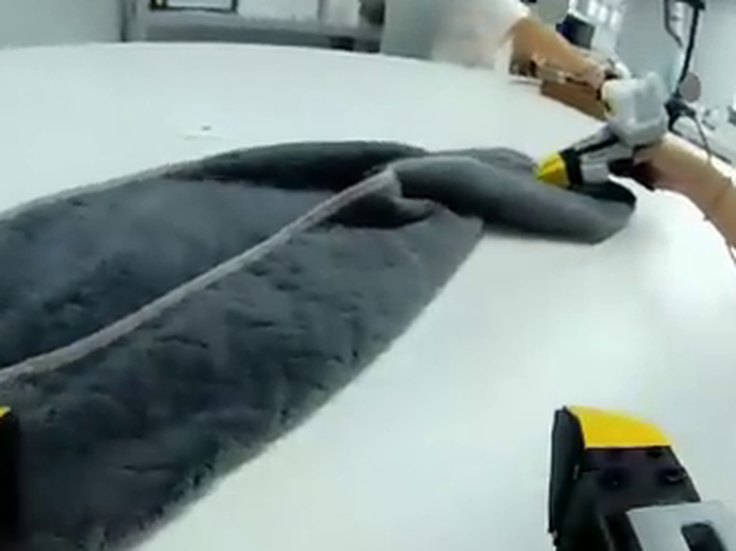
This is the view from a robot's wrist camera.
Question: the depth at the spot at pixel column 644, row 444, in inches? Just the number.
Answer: 3.5

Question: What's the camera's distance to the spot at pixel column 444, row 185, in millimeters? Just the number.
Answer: 367

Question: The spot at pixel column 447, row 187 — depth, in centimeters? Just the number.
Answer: 36.8

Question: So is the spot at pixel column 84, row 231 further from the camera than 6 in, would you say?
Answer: yes

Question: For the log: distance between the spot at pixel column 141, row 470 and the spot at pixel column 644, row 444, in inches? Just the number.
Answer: 6.3

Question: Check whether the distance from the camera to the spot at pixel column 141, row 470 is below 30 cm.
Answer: yes

